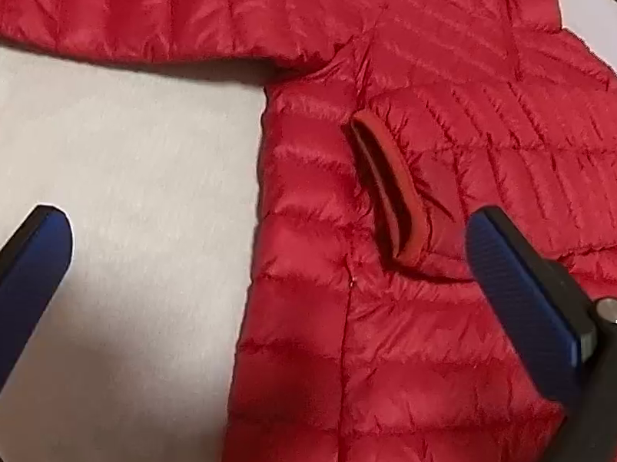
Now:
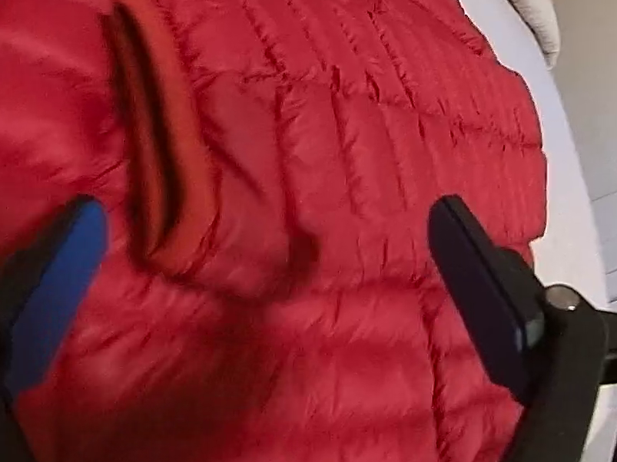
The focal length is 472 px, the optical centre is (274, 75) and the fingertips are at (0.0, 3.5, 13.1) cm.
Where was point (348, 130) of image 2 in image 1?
[500, 172]
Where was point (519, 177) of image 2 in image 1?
out of view
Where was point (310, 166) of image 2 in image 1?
[479, 198]
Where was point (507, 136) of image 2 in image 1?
out of view
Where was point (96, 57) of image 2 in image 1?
[343, 151]
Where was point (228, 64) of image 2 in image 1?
[425, 146]
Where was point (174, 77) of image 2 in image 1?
[397, 160]
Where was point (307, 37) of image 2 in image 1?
[468, 116]
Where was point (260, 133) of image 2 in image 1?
[448, 183]
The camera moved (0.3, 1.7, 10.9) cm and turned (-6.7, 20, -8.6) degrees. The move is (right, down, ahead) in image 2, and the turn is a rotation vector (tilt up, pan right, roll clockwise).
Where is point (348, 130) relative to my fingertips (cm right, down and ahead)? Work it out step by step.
Match in image 1: (500, 172)
Lens distortion: too large to triangulate
Estimated depth ≈ 17.5 cm
Right of the camera = (x - centre x) × depth / focal length = (348 - 274) × 17.5 / 472 = 2.7 cm
Down from the camera = (y - centre y) × depth / focal length = (130 - 75) × 17.5 / 472 = 2.0 cm
From the fingertips = (right, down, depth) - fingertips = (2.7, 2.0, 17.5) - (0.0, 3.5, 13.1) = (2.7, -1.5, 4.4) cm
If I closed now, would that point be between the fingertips? no
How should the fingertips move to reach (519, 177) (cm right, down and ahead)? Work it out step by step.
Match in image 1: out of view, so can't triangulate
Estimated depth ≈ 30.5 cm
Right of the camera ≈ 17.8 cm
Down from the camera ≈ 7.4 cm
From the fingertips = (right, down, depth) - fingertips = (17.8, 7.4, 30.5) - (0.0, 3.5, 13.1) = (17.8, 3.9, 17.4) cm
If I closed now, would that point be between the fingertips? no
